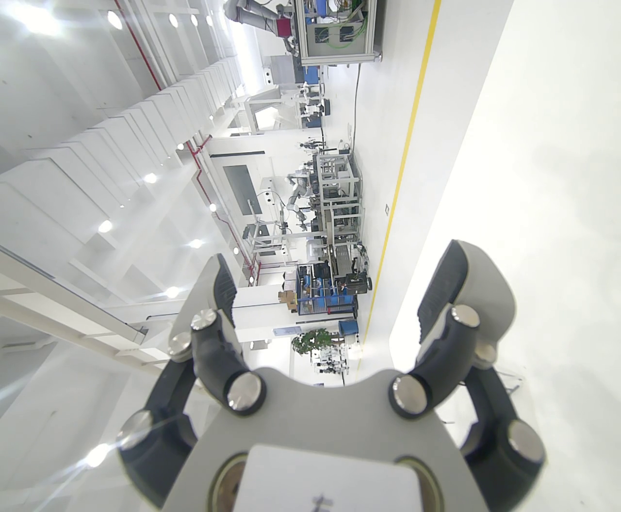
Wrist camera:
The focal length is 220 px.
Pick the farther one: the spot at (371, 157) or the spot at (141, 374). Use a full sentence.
In this photo, of the spot at (371, 157) and the spot at (141, 374), the more distant one is the spot at (141, 374).
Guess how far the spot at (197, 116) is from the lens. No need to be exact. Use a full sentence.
Along the camera's viewing axis, the spot at (197, 116) is 4.2 m out.
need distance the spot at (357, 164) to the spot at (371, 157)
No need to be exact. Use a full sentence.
Going straight from the spot at (357, 164) to the spot at (371, 157) covers 1.1 m.
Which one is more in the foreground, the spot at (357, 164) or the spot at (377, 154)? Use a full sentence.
Between the spot at (357, 164) and the spot at (377, 154), the lens is nearest to the spot at (377, 154).
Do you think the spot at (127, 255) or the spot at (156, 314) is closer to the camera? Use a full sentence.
In the depth comparison of the spot at (127, 255) and the spot at (156, 314), the closer one is the spot at (127, 255).
